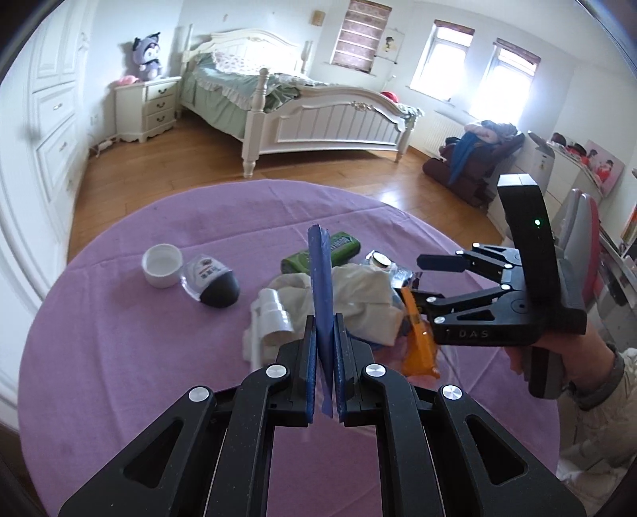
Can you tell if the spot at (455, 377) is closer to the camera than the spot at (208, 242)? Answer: yes
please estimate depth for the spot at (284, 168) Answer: 1672 mm
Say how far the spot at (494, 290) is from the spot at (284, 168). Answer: 1733 mm
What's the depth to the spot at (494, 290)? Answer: 147 mm
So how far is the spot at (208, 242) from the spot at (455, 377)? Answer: 262 mm
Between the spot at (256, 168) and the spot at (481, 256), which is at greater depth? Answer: the spot at (256, 168)
